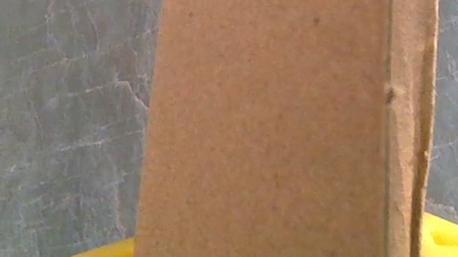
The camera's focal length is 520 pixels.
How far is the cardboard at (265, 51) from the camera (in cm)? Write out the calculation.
True size ≈ 4.0 cm
Edge pixels: (159, 43), (433, 65)
Size in the image = √((433 - 159)² + (65 - 43)²) = 275 px
Distance from the camera = focal length · true size / size in the image = 520 · 4.0 / 275 = 7.6 cm
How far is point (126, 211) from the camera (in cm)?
20.1
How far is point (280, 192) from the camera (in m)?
0.07
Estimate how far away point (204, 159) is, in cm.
7.2
